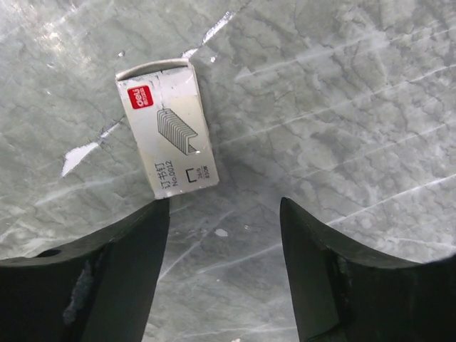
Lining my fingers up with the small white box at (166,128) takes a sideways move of one inch left.
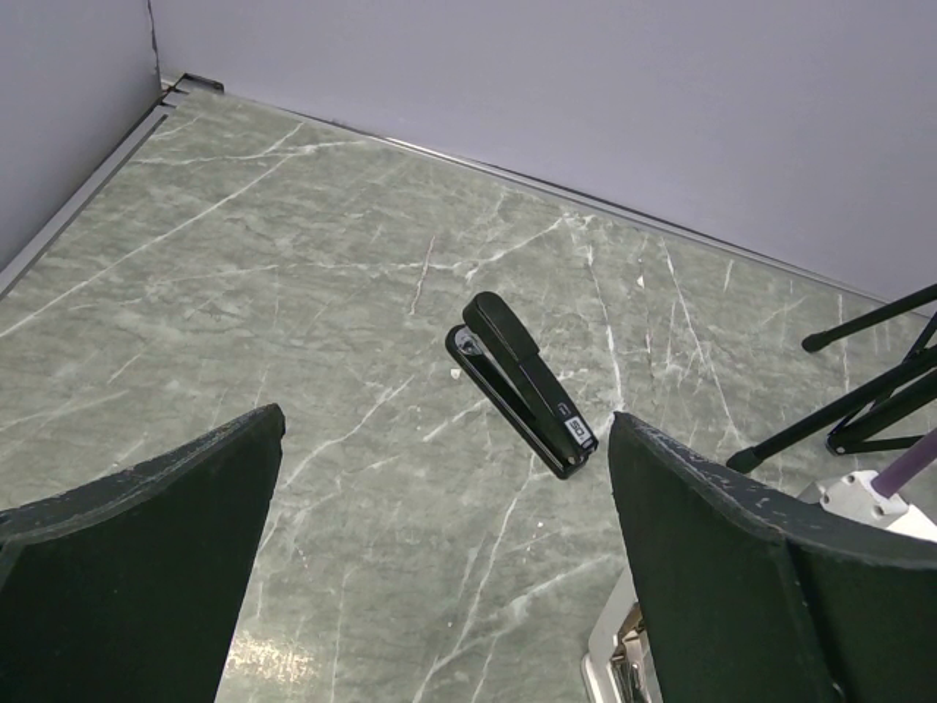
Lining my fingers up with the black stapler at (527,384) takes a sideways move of two inches right.
